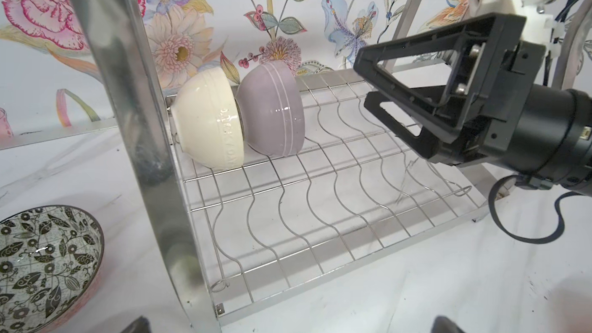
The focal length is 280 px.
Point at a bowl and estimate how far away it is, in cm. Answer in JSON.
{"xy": [20, 281], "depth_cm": 27.7}
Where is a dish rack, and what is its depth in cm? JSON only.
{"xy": [292, 219], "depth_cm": 37.1}
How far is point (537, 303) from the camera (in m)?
0.34
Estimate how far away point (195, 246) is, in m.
0.17
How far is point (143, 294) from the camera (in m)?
0.30
